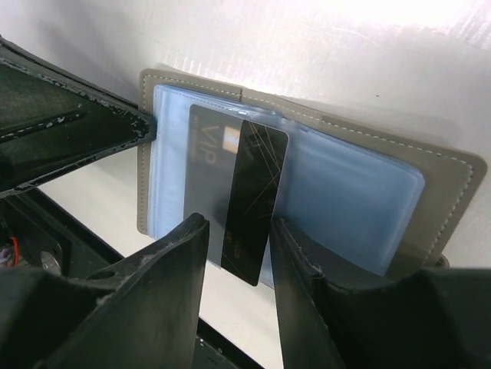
For the quickest grab of the open card holder at pixel (456, 184), should the gripper parked at the left or right edge of the picture be used?

Right.

Suppose the lens faces north horizontally: is the open card holder at pixel (456, 184) more to the east or west of the image centre?

East.

